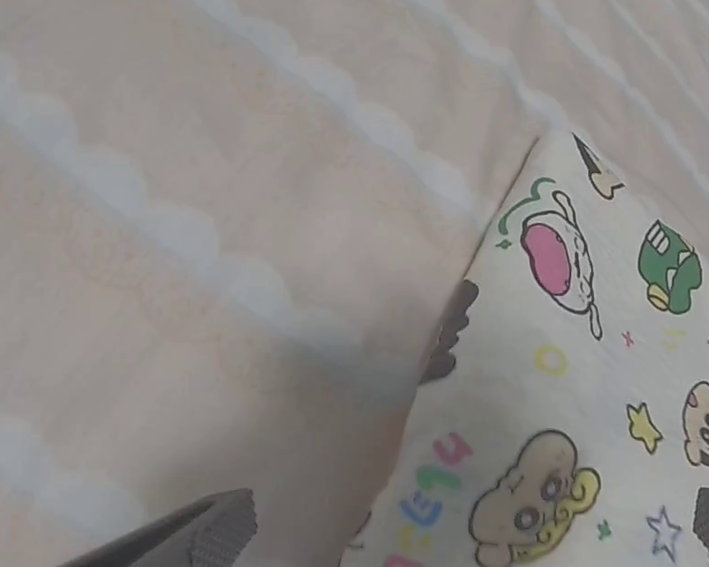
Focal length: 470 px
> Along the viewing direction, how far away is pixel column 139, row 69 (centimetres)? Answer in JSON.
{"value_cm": 15.1}
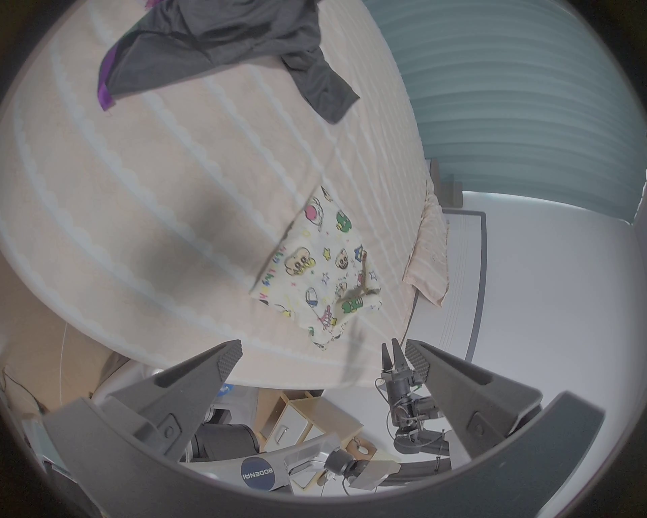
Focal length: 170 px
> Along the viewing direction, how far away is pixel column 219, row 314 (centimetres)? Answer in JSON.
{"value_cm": 20.6}
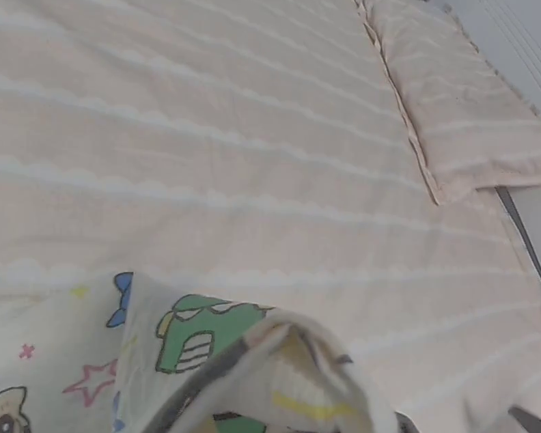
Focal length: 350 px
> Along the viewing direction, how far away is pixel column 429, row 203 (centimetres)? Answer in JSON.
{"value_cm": 55.8}
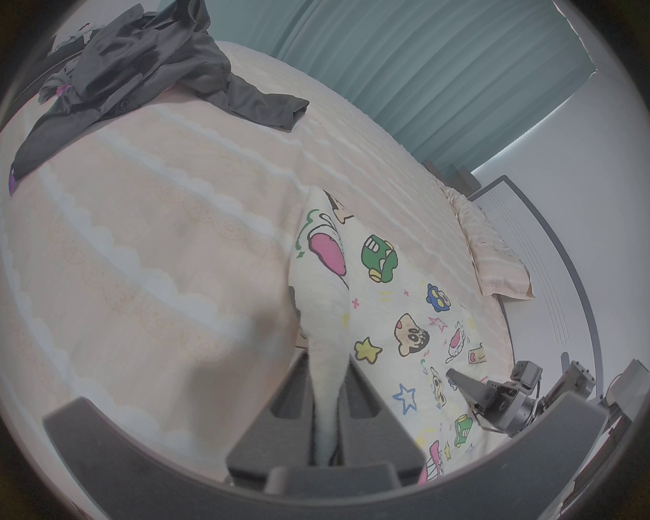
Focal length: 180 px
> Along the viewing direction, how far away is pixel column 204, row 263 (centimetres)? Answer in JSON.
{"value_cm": 10.1}
